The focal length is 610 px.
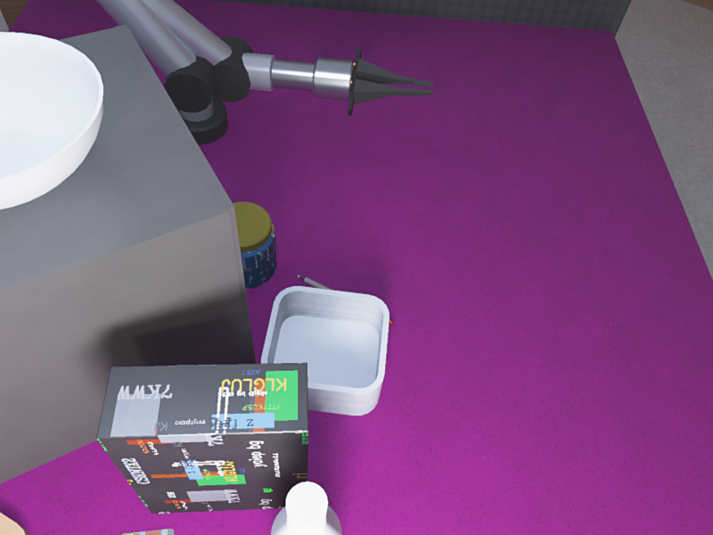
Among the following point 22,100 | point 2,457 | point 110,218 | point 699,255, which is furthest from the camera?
point 699,255

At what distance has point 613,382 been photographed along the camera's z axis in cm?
77.7

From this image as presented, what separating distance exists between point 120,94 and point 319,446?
43.5cm

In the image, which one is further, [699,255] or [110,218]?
[699,255]

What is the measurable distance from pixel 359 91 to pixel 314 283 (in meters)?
0.322

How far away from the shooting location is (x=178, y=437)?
482mm

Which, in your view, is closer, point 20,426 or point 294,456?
point 294,456

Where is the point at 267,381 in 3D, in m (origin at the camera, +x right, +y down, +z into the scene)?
(-0.075, 0.096, 0.512)

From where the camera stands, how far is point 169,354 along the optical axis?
636 mm

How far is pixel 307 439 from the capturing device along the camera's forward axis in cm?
50.1

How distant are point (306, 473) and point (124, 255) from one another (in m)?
0.259

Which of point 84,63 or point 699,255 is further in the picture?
point 699,255

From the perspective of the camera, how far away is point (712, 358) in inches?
31.87

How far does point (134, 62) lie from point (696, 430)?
777mm

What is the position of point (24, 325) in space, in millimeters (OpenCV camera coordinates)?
(-272, 48, 498)

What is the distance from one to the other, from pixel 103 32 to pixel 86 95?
16.5 centimetres

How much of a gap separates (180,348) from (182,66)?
1.516 ft

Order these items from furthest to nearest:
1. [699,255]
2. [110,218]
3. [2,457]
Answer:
[699,255] > [2,457] > [110,218]

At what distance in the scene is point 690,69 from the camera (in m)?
2.491

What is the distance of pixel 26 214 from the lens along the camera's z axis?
505 millimetres

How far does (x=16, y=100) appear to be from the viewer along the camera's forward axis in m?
0.561

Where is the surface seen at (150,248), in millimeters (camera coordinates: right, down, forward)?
(-171, -16, 505)

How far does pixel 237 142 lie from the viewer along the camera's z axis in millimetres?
997
